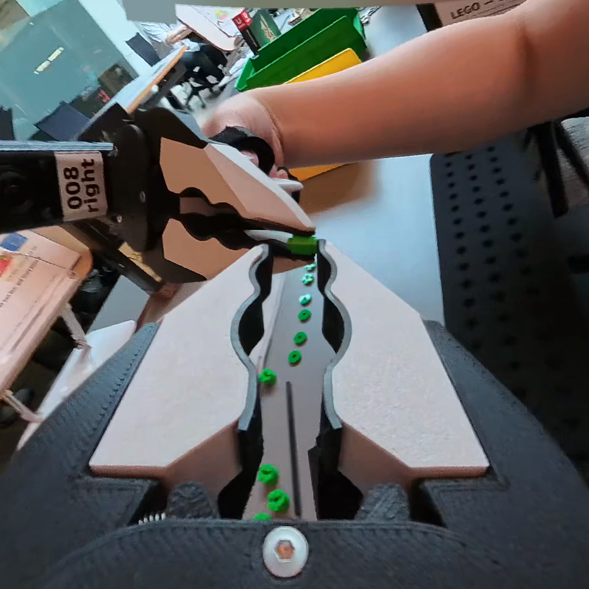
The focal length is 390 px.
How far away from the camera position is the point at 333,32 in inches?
30.19

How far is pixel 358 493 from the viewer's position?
0.309 m

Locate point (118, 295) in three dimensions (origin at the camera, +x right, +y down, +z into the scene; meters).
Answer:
(-0.364, -0.001, 0.803)

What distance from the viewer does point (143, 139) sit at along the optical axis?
204 mm

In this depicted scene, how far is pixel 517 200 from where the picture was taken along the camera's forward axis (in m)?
0.375

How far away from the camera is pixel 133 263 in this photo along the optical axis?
622 mm

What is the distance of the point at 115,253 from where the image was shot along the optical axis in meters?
0.601

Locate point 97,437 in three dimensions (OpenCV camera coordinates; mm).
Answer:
(-35, 25, 70)

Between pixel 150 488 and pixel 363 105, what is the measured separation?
0.284m

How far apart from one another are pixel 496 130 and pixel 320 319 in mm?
253

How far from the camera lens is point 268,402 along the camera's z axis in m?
0.415

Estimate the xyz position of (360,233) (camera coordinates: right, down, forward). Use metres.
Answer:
(0.086, -0.082, 0.507)

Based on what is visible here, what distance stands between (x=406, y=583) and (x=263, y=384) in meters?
0.394

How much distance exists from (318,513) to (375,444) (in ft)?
0.949

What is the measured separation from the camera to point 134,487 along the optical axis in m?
0.063

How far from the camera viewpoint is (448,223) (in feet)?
1.329
